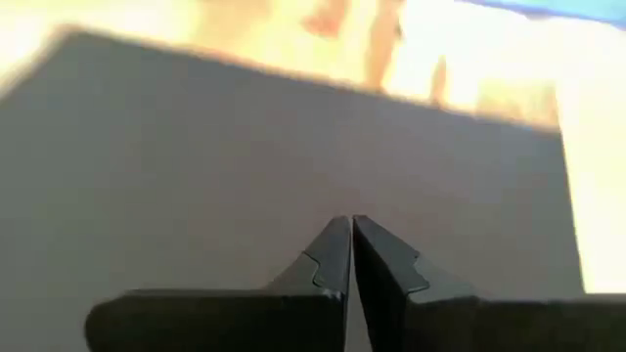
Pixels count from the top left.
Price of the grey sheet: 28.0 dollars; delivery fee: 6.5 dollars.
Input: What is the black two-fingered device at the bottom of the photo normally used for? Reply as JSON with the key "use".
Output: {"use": "gripping and picking up objects"}
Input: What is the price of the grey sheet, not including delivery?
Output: 28.0 dollars
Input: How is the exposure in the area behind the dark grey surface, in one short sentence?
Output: It is very bright and overexposed in places.
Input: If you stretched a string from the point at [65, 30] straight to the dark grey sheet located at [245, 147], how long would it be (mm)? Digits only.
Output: 184
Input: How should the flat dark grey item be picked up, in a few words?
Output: Gently, by an edge or corner
